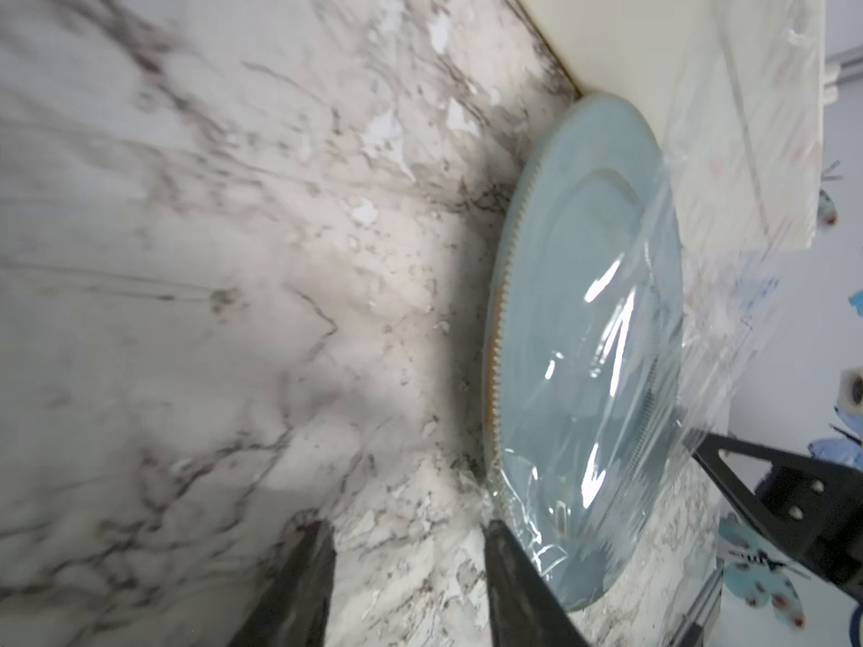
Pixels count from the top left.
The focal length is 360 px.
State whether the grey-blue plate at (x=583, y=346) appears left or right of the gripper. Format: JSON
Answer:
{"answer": "right"}
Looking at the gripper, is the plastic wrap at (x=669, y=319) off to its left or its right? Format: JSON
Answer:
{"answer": "right"}
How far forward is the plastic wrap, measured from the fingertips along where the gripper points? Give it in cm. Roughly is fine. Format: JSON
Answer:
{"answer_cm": 16}
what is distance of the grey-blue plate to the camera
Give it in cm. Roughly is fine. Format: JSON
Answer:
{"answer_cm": 17}
